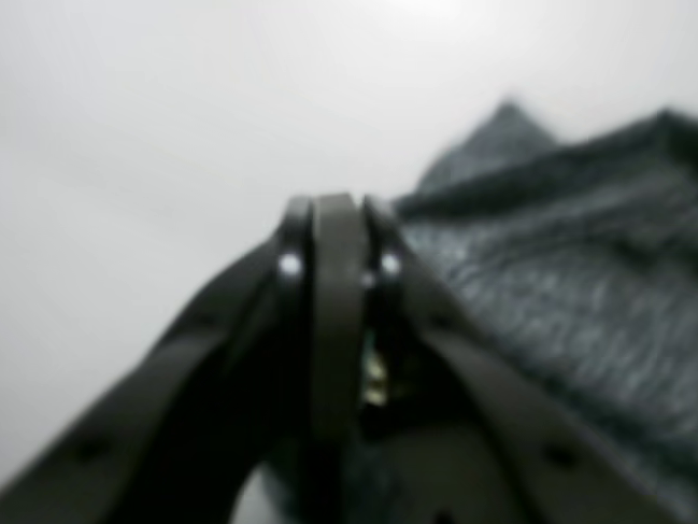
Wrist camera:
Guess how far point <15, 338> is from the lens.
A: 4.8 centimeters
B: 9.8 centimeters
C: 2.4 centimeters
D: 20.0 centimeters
D
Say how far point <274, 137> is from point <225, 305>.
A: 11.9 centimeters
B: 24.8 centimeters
A
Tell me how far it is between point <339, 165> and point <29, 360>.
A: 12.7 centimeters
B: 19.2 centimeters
A
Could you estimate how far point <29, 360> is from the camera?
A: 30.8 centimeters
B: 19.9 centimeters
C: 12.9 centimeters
B
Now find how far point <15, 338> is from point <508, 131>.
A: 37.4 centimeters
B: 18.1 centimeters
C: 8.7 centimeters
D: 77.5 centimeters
B
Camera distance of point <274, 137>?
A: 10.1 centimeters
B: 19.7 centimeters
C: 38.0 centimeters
B
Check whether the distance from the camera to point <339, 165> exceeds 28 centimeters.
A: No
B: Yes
A
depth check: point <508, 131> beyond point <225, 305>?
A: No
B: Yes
B
